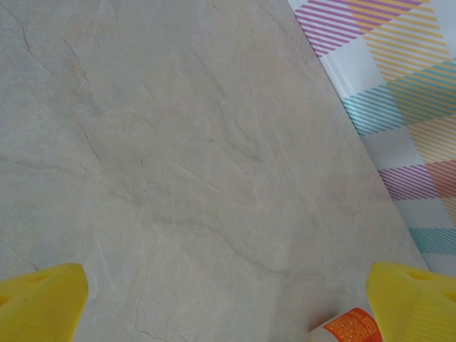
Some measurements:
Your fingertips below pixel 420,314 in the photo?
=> no
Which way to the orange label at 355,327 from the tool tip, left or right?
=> right
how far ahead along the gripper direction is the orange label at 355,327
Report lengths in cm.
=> 17.1
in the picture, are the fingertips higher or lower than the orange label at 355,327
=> higher
